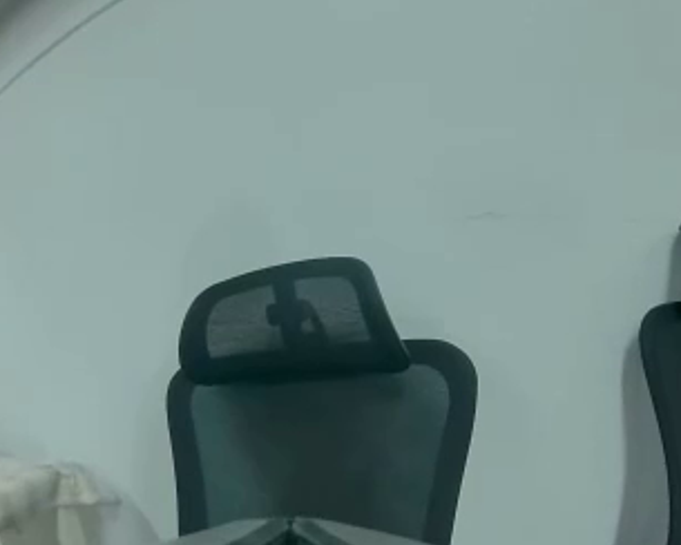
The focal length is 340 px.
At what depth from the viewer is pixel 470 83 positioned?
0.62 meters

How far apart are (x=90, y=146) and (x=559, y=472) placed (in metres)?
1.30

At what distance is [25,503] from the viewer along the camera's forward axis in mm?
418

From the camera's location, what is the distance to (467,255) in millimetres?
575

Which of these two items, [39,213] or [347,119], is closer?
[347,119]

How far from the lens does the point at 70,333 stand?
710 mm

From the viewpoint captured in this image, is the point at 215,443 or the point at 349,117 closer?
the point at 215,443

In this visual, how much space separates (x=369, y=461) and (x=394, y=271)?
0.32 metres

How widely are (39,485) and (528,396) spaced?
1032 millimetres

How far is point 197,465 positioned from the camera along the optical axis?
18.61 inches

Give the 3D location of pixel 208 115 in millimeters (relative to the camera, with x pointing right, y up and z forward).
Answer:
(-277, 357, 712)

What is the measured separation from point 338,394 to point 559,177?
0.54 meters

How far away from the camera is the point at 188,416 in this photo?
1.698 ft

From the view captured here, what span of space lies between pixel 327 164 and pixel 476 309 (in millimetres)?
371

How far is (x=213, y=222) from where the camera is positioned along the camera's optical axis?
669mm

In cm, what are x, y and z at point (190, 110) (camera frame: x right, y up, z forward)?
(-32.5, 38.2, 72.4)

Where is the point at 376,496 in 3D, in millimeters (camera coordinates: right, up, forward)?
(57, -305, 399)

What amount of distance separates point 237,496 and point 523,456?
498 millimetres

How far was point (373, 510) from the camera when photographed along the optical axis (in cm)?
39.1

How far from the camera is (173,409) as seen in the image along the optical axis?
1.727 feet

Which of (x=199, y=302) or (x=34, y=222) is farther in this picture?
(x=34, y=222)
